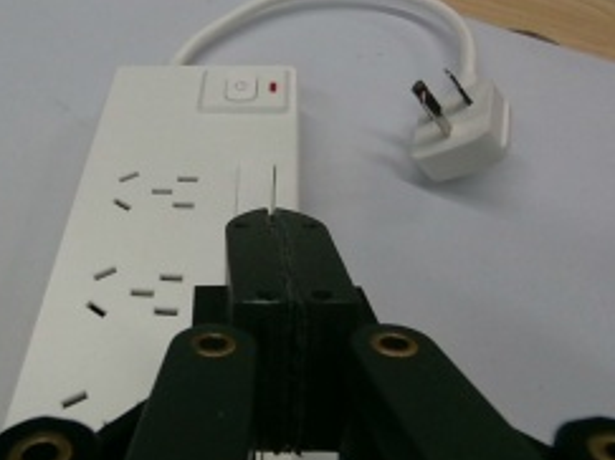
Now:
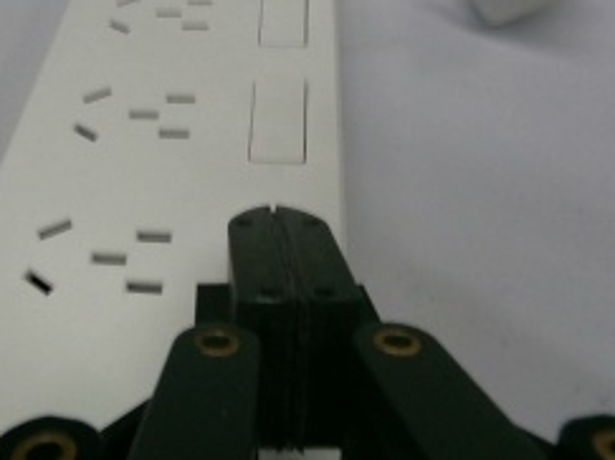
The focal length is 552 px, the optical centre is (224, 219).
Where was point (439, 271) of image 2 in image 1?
hidden
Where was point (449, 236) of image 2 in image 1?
hidden
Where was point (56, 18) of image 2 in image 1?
[70, 169]
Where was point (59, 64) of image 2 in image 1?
[74, 238]
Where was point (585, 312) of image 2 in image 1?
hidden
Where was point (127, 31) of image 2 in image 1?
[129, 205]
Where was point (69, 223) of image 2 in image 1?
[84, 390]
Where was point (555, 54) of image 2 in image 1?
[484, 209]
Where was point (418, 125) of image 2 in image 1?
[368, 278]
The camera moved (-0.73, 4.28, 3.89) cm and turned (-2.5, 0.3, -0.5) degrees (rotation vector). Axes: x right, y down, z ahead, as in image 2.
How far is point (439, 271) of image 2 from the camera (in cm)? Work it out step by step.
In image 1: hidden, so can't triangulate
Estimated depth ~ 14.0 cm
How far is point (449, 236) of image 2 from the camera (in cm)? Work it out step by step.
In image 1: hidden, so can't triangulate
Estimated depth ~ 14.7 cm
